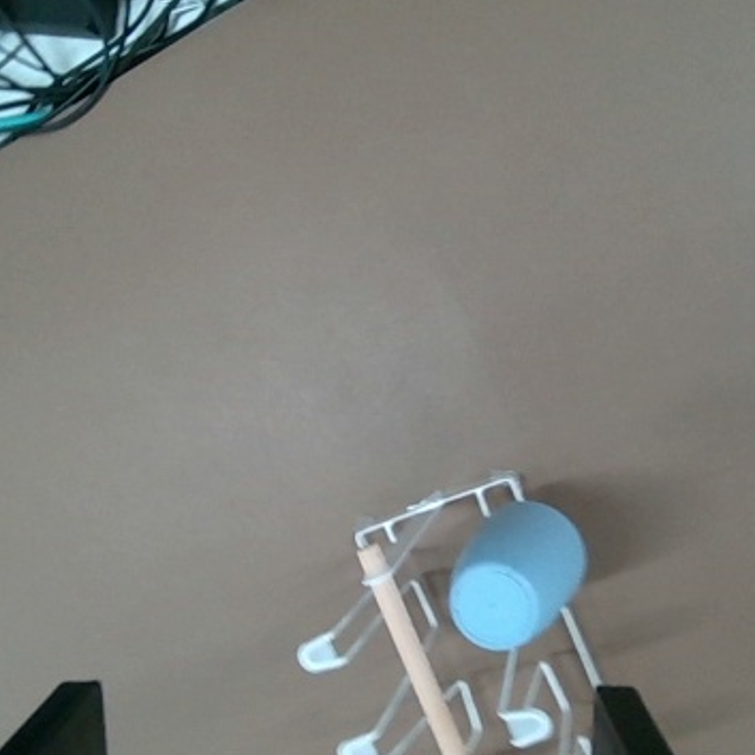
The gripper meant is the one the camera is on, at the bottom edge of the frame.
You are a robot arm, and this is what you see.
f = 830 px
**Question:** gripper pushed 0.4 meters where it points... still short of the light-blue cup?
**Answer:** No.

**Question:** Determine the left-right offset of the light-blue cup from the fingertips. No need to be exact.
**Answer:** Right by 0.08 meters.

